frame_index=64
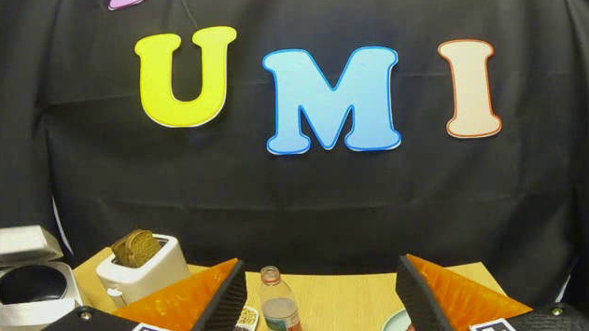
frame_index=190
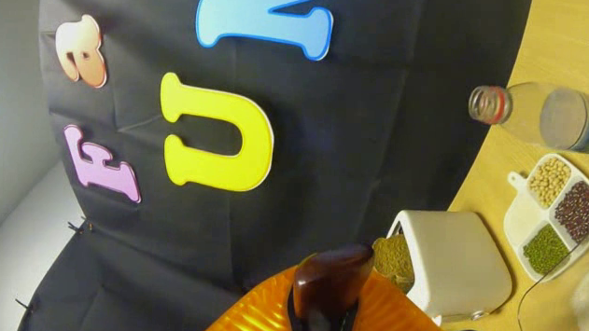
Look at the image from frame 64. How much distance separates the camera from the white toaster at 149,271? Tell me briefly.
Estimated at 0.508 meters.
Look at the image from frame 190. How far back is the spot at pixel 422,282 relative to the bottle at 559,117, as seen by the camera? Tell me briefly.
About 0.177 meters further away.
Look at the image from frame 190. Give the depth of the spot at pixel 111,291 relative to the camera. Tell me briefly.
0.895 meters, roughly.
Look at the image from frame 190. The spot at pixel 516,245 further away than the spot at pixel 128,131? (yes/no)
no
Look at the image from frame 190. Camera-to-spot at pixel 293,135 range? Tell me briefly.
About 0.676 meters from the camera.
